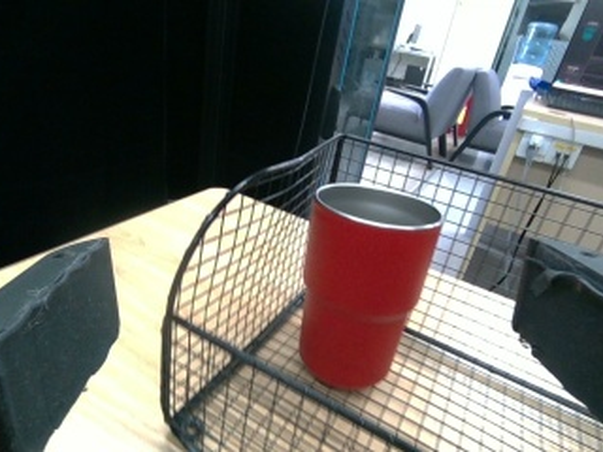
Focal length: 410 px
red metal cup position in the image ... 366,283
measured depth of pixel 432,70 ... 439.0cm
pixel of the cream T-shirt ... not in the image
